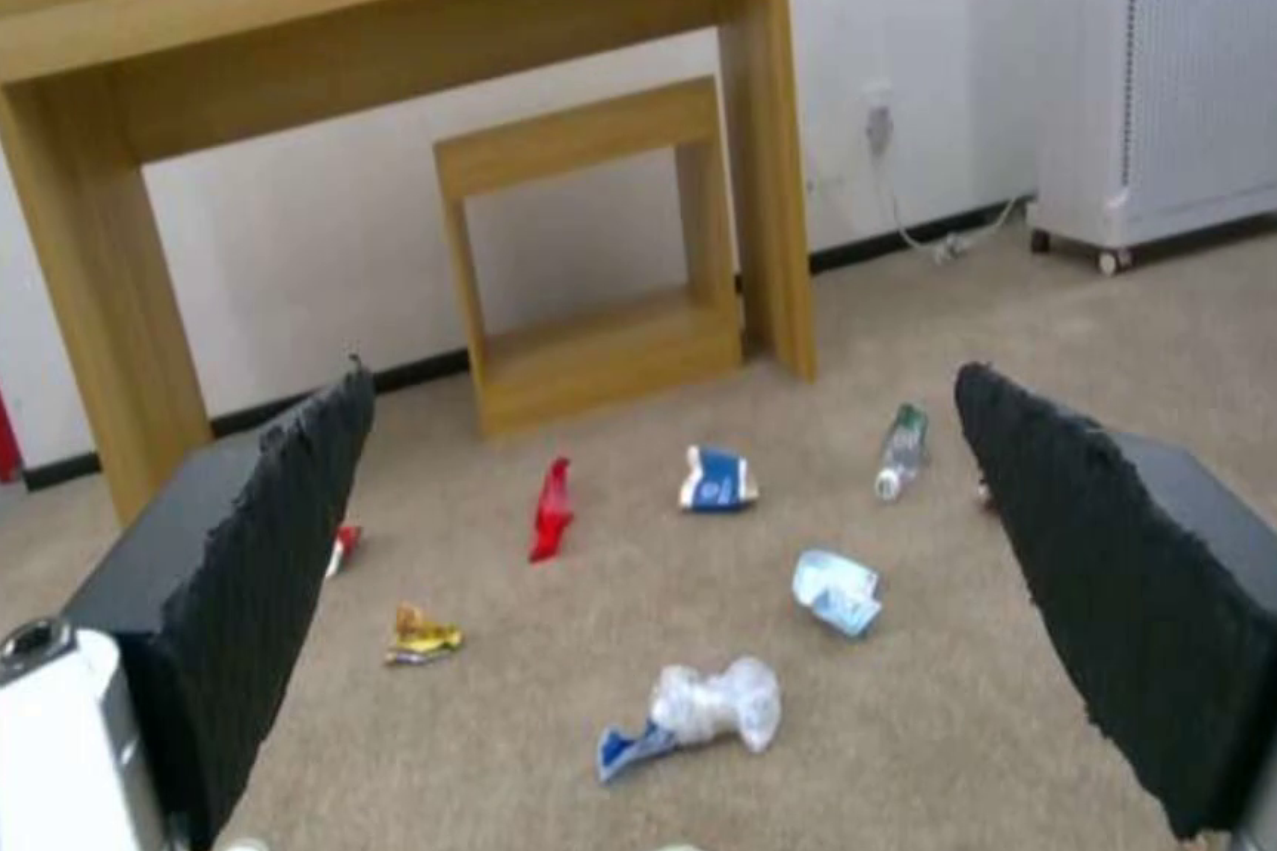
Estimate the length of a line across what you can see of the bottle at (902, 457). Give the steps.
Real size ≈ 14.4 cm
Endpoints: (893, 500), (915, 405)
Size in pixels = √((915 - 893)² + (500 - 405)²) = 98 px
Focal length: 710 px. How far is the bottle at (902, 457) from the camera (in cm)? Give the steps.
Depth = focal length × real size / size in pixels = 710 × 14.4 / 98 = 104.3 cm
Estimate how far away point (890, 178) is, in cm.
202.5
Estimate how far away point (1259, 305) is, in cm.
131.1
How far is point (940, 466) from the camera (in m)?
1.069
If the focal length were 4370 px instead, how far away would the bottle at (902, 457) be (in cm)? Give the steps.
Depth = focal length × real size / size in pixels = 4370 × 14.4 / 98 = 642.1 cm
